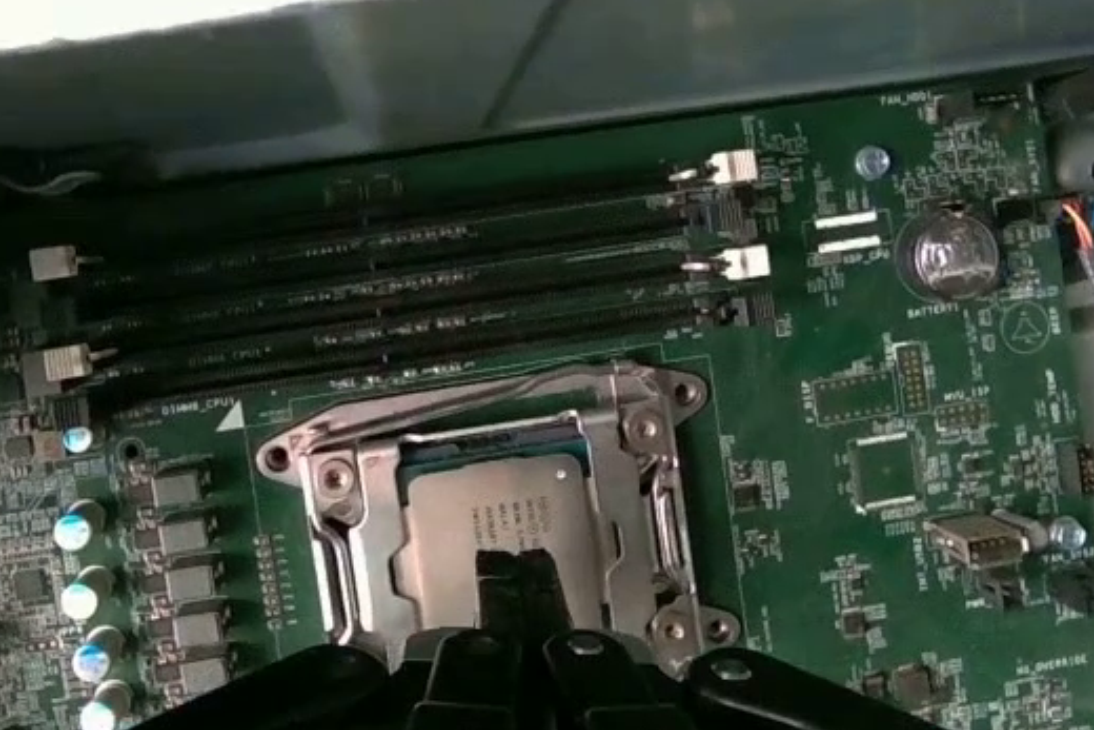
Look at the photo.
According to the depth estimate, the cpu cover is 0.182 m from the camera.
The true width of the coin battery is 0.023 m.
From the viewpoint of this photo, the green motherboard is 0.196 m away.
